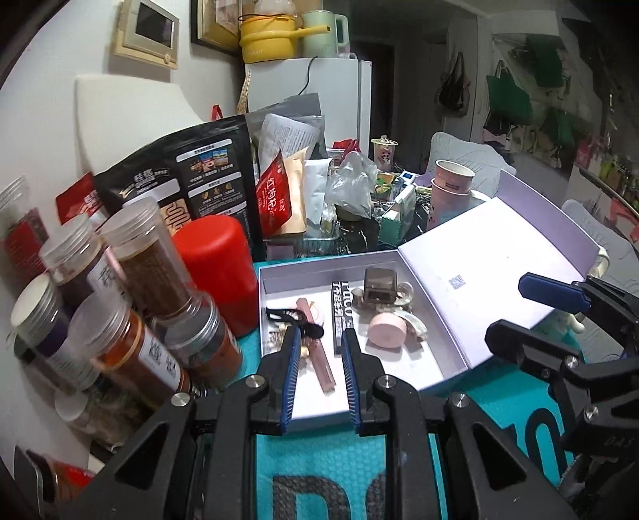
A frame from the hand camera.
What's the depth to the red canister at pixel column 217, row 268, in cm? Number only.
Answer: 25.5
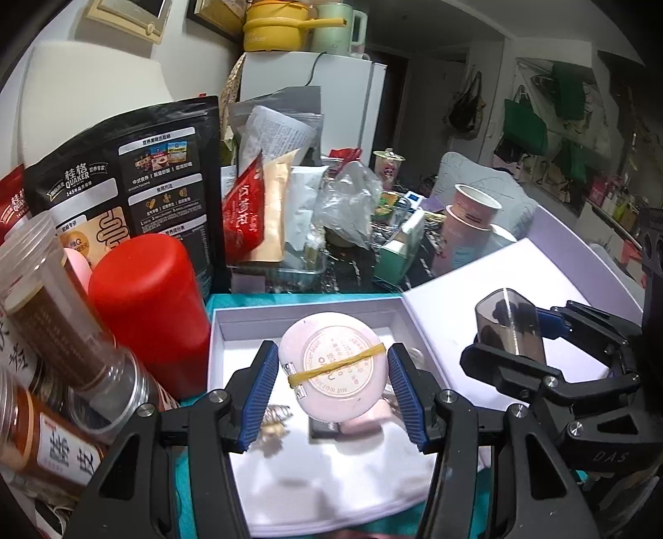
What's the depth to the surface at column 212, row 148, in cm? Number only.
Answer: 23.1
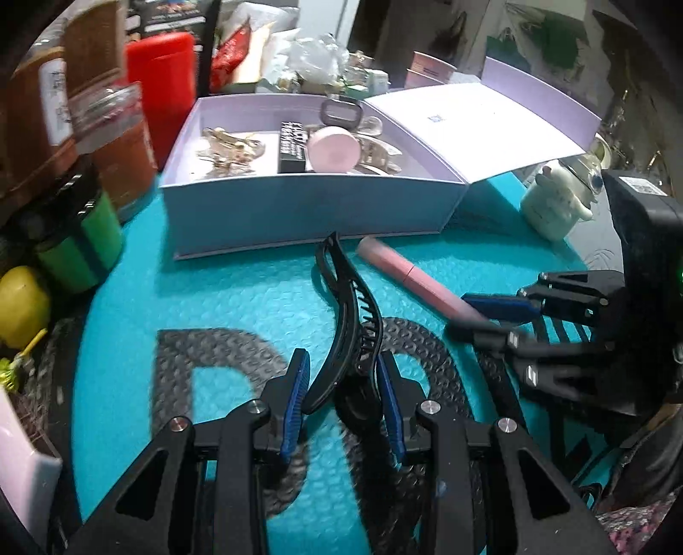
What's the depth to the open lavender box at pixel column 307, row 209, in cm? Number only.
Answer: 16.0
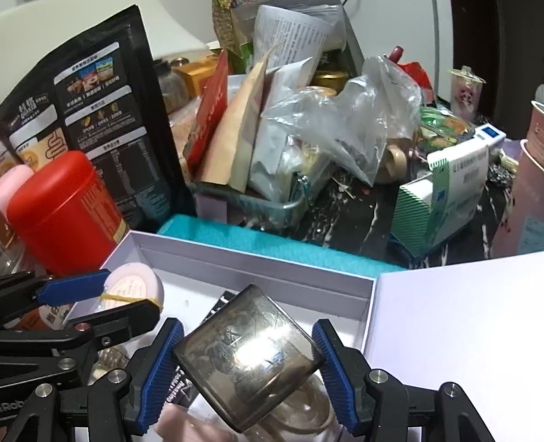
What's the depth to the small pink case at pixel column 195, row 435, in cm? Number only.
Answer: 10.4
